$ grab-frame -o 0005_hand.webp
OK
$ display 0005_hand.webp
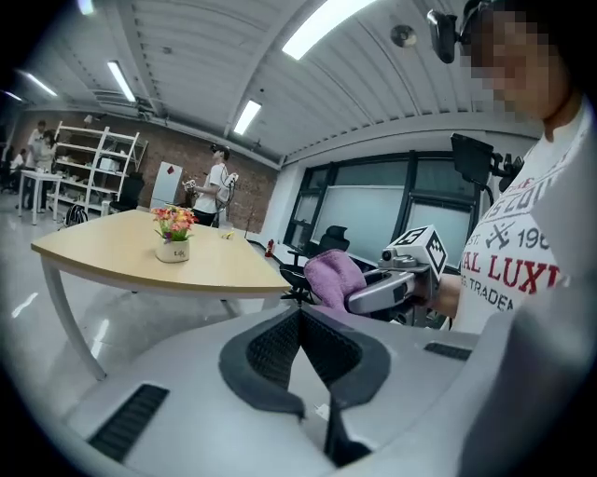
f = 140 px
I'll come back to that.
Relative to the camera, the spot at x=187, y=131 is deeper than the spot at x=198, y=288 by 2.13 m.
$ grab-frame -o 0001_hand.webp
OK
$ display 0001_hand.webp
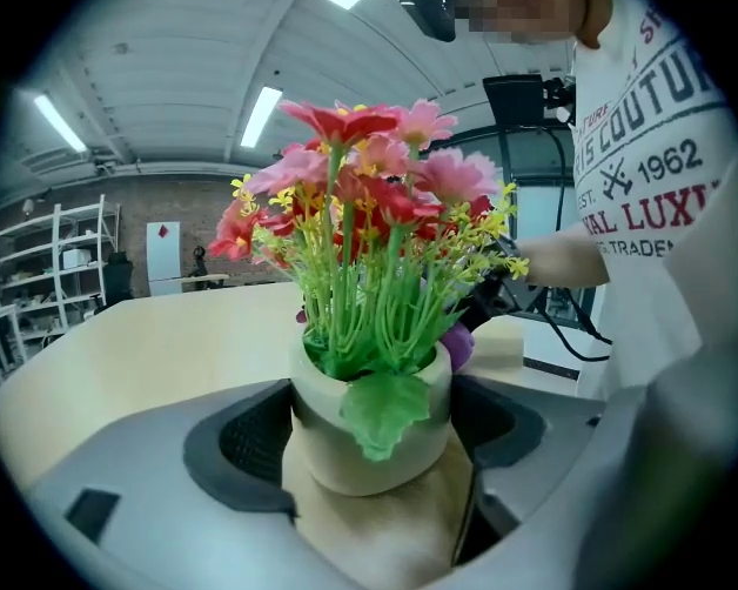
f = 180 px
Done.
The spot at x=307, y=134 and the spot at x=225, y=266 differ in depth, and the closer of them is the spot at x=307, y=134.
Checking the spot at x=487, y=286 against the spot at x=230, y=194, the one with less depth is the spot at x=487, y=286.
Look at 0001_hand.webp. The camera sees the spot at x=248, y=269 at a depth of 3.22 m.
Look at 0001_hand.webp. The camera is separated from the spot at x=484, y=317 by 0.21 m.
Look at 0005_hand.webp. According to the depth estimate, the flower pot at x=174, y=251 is 0.41 m from the camera.
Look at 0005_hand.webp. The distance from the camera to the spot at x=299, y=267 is 1.93 m.
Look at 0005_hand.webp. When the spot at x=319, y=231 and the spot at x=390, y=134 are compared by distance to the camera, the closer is the spot at x=390, y=134.
